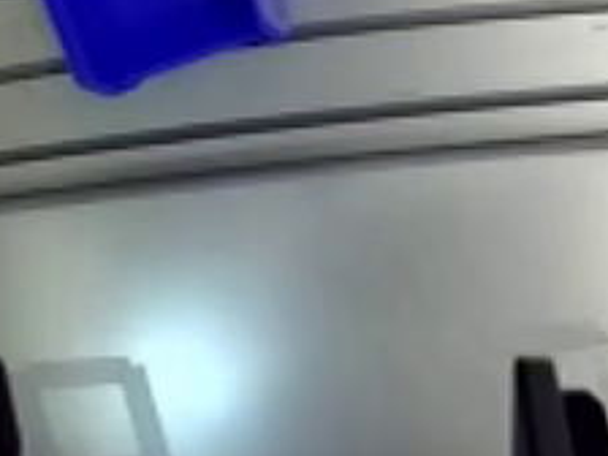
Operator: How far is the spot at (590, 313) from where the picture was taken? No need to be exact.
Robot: Approximately 59 centimetres
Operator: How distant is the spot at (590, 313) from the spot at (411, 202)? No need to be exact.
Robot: Approximately 13 centimetres
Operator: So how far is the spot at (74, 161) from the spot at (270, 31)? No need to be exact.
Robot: Approximately 17 centimetres
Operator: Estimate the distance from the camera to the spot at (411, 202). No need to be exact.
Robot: Approximately 58 centimetres
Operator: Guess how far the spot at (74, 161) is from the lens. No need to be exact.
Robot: Approximately 61 centimetres
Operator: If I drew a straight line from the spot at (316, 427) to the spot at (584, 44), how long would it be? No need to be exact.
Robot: Approximately 29 centimetres
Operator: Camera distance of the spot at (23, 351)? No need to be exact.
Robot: Approximately 65 centimetres
